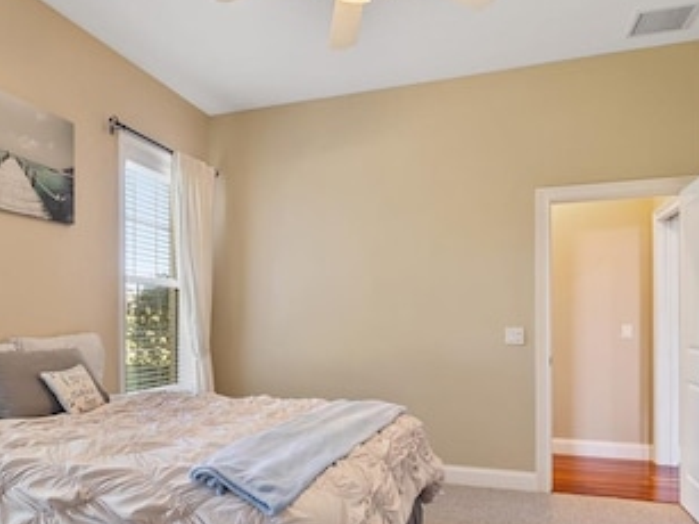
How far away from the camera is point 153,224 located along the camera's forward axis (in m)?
4.29

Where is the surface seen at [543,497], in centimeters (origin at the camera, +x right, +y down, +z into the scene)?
(127, 159, 401)

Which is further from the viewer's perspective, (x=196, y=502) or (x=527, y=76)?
(x=527, y=76)

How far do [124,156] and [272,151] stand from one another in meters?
1.36

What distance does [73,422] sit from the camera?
2.39m

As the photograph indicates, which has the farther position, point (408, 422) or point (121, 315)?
point (121, 315)

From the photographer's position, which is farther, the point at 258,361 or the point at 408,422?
the point at 258,361

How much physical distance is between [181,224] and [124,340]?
103 centimetres

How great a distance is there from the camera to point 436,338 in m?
4.46

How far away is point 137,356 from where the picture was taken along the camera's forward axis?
4.01 meters

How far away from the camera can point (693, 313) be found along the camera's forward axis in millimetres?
3708

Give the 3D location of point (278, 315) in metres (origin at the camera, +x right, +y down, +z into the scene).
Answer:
(-0.60, 0.46, 4.82)

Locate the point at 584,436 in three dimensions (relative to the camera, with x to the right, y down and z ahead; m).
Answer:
(2.04, 1.58, 5.41)

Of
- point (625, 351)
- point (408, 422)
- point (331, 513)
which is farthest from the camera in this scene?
point (625, 351)

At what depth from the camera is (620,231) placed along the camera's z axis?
545 centimetres

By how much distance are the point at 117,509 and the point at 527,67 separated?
399cm

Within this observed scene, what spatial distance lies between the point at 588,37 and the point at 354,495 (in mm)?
3445

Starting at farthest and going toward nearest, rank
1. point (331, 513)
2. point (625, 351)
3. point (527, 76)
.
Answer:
point (625, 351), point (527, 76), point (331, 513)

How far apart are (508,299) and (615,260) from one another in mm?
1616

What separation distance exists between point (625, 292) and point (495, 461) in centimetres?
207

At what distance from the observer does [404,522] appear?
2.21m

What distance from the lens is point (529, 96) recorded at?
14.7 ft

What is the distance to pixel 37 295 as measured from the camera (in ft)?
10.1
